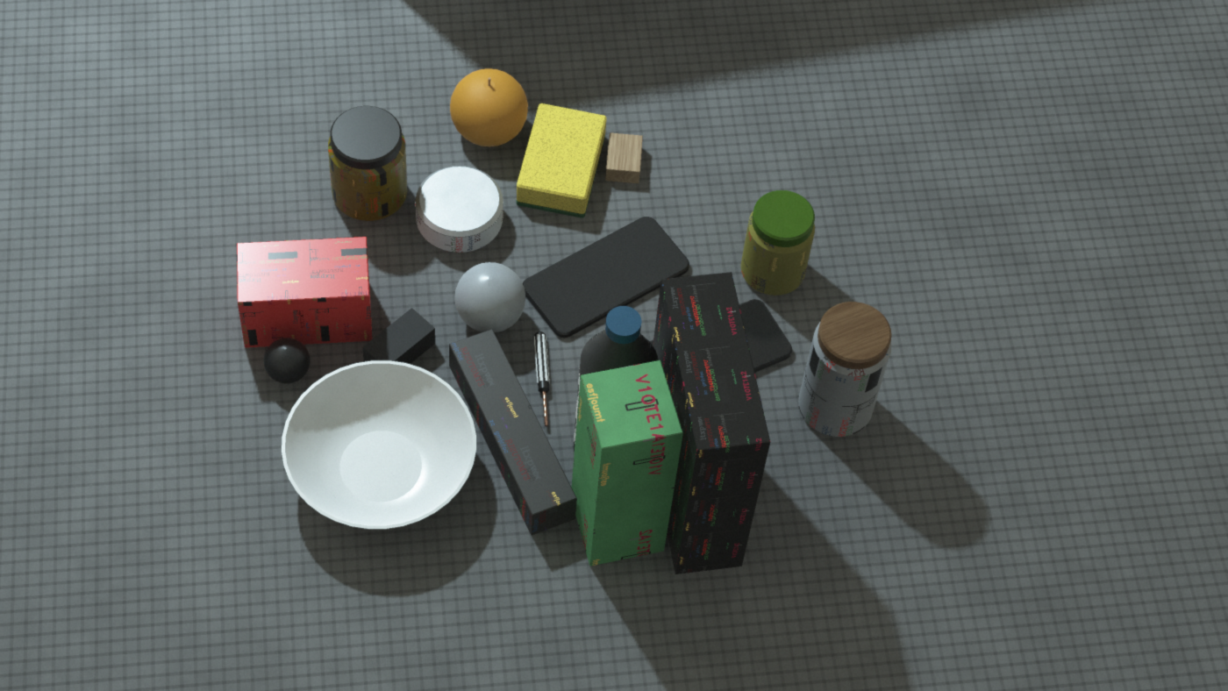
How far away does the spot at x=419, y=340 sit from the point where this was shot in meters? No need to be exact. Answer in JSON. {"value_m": 2.1}
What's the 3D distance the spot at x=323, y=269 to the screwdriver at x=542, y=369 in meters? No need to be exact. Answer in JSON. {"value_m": 0.2}
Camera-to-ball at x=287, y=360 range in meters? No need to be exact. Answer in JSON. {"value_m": 2.0}
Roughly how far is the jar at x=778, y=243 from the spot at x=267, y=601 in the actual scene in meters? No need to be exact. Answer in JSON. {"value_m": 0.6}
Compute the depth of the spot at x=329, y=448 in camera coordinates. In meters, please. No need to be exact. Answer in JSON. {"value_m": 2.0}
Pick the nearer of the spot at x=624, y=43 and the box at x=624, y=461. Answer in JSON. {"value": "box at x=624, y=461"}
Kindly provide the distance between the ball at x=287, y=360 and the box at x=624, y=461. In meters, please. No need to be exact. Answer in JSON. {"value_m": 0.4}
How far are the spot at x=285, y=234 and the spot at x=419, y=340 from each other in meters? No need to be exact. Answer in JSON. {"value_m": 0.2}
